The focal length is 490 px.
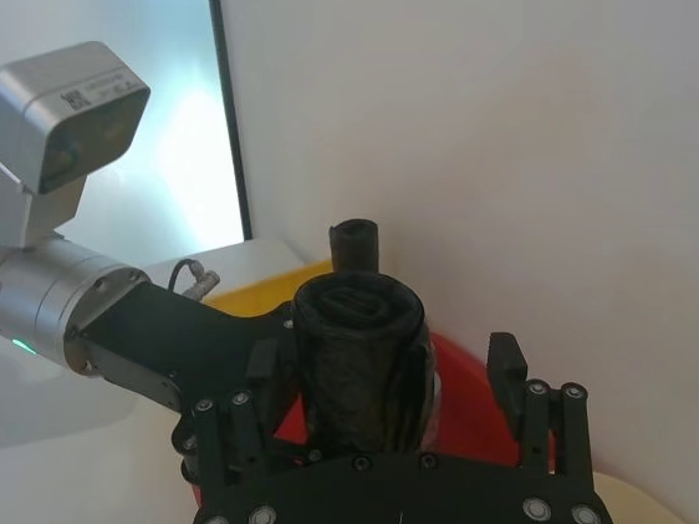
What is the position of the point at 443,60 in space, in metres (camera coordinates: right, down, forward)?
(0.074, -0.160, 0.383)

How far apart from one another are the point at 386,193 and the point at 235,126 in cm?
54.1

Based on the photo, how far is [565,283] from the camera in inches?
12.94

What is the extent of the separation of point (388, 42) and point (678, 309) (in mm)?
324

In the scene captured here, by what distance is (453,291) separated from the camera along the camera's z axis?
453mm

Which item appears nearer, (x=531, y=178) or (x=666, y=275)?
(x=666, y=275)

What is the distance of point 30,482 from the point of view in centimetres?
44.3

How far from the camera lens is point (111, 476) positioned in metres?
0.440

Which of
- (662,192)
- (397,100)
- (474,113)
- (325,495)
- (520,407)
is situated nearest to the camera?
(325,495)

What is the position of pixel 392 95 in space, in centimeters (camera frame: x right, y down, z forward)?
(4.1, -15.8, 45.9)

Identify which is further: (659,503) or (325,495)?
(659,503)

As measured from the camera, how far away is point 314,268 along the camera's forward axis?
22.76 inches

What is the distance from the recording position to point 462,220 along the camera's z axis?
0.415 meters

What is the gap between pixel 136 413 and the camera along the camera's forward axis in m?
0.503

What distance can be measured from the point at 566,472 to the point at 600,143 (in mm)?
223

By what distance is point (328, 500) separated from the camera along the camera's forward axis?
0.354 feet

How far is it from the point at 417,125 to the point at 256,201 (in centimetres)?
58.8
